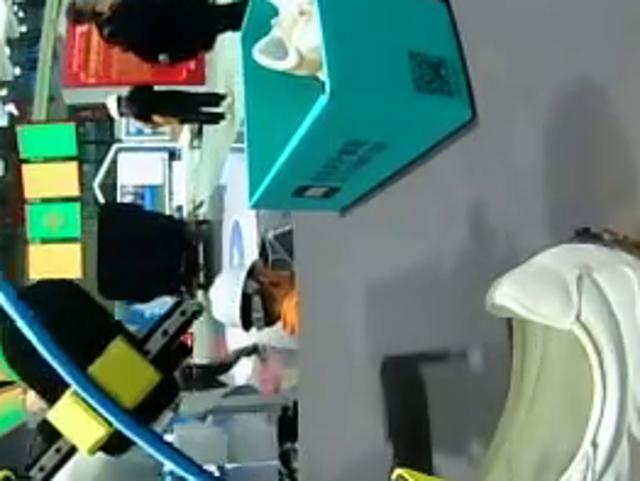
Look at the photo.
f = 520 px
distance from the white shoe at [609, 379] to the spot at [480, 211]?

around 261 mm

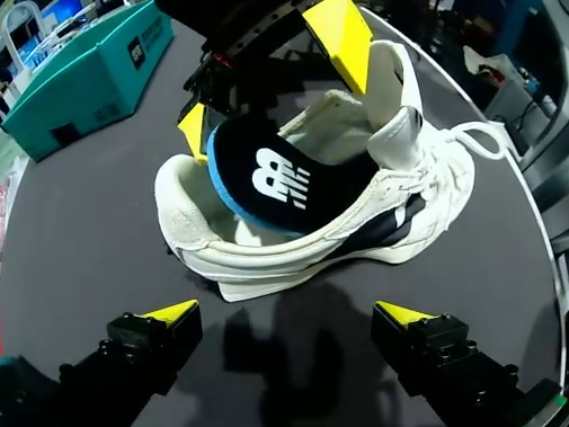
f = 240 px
distance from the spot at [312, 243] to the half-raised insole at [284, 181]?

around 36 mm

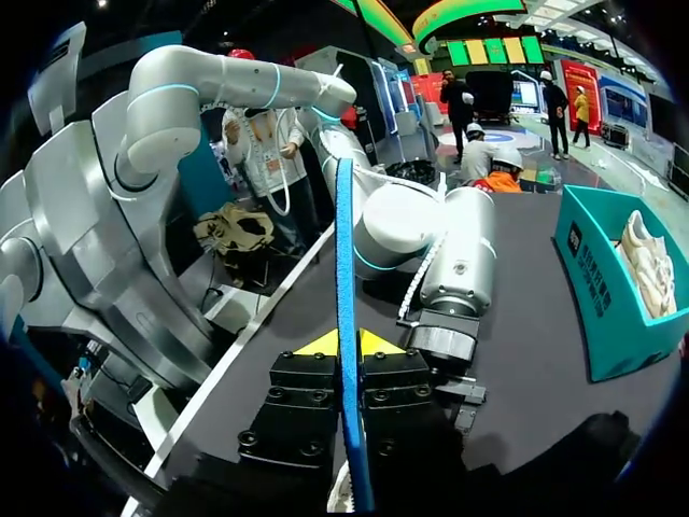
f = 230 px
distance from the spot at [383, 106] to the insole at [347, 322]?

around 6641 mm

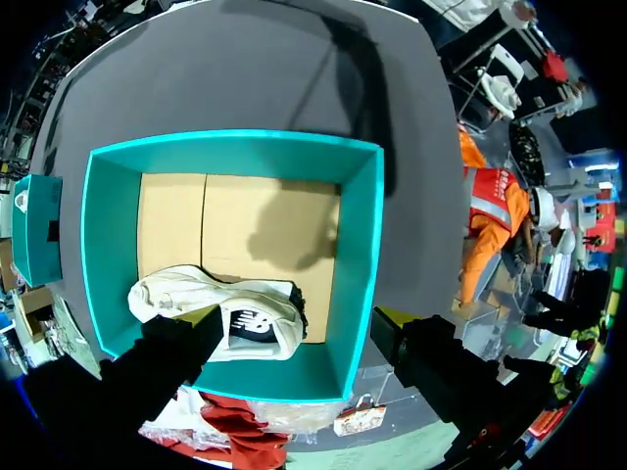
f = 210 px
distance from the spot at [437, 109] to the beige shoe at [187, 292]?

around 579 mm

